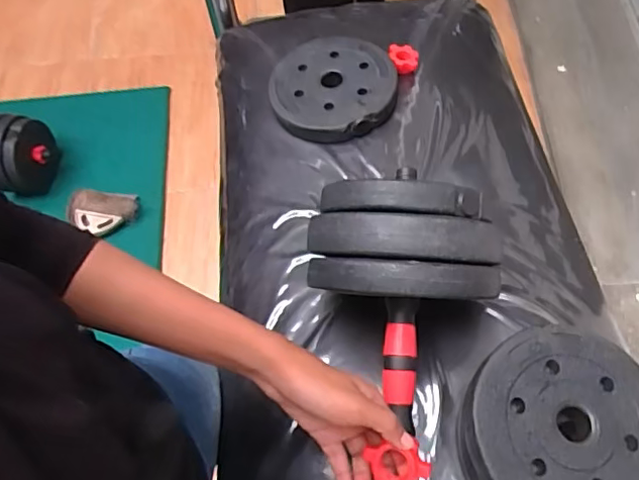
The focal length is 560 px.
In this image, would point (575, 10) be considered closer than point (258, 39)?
No

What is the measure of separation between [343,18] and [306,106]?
0.229 m

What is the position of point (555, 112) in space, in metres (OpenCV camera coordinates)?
(0.623, -0.335, 1.428)

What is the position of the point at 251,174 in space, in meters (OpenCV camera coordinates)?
(-0.089, -0.089, 0.766)

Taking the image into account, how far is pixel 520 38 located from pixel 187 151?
999 millimetres

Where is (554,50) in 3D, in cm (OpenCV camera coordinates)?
(66.2, -53.4, 151.9)

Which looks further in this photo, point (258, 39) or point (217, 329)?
point (258, 39)

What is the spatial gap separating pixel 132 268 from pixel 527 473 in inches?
14.07

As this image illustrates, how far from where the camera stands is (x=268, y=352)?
419 mm

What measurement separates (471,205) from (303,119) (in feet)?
0.975

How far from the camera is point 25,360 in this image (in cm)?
25.8

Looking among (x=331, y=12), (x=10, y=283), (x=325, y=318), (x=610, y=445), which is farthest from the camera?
(x=331, y=12)

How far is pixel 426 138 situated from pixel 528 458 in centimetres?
41.0

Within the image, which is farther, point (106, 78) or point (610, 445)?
point (106, 78)

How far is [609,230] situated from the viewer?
131.2 cm

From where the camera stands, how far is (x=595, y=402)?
48.8 cm

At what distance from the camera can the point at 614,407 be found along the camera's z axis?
19.26 inches

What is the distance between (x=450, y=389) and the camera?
0.591 meters

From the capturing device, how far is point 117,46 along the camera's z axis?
5.813ft

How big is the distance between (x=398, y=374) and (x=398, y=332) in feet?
0.125

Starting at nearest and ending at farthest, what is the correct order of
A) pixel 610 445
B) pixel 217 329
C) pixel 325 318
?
pixel 217 329
pixel 610 445
pixel 325 318

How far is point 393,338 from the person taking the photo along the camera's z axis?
53.6 cm

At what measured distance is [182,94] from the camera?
163.1 cm
